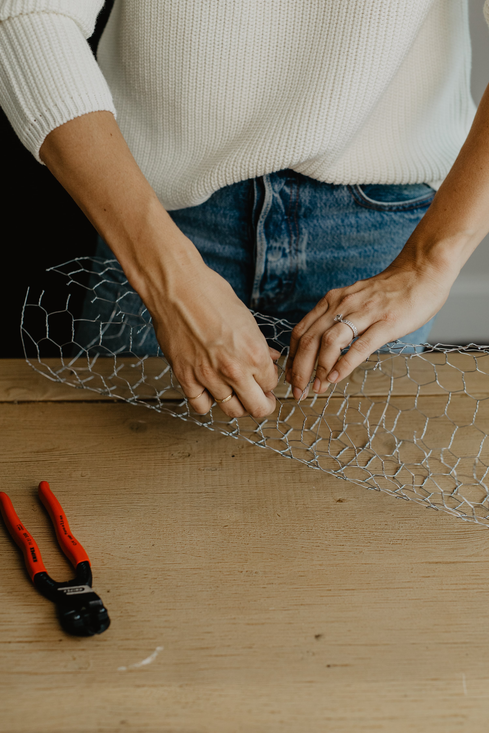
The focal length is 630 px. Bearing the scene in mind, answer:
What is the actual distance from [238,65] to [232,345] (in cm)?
29

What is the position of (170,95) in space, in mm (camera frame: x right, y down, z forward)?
(-76, -280, 654)

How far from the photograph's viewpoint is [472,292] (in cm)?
159

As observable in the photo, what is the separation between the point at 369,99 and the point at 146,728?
564 mm

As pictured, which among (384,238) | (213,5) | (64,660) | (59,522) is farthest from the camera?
(384,238)

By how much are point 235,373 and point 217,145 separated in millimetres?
263

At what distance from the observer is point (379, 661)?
42 cm

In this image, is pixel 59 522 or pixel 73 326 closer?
pixel 59 522

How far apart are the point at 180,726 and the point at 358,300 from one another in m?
0.36

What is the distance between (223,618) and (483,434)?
0.32 m

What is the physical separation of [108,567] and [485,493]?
323 millimetres

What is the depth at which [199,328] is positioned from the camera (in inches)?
21.3

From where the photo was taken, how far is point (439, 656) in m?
0.42

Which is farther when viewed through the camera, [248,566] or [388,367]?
[388,367]

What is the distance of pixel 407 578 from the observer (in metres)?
0.47

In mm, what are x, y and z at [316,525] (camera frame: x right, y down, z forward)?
(59, 129, 513)

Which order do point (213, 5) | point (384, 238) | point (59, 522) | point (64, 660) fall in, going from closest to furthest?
point (64, 660) < point (59, 522) < point (213, 5) < point (384, 238)

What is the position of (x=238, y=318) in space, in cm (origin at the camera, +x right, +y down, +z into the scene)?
(0, -4, 55)

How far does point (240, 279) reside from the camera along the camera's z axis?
28.6 inches

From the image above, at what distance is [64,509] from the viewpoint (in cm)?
53

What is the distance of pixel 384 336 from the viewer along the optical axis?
56cm

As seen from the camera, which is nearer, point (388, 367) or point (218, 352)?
point (218, 352)

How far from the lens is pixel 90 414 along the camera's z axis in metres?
0.63
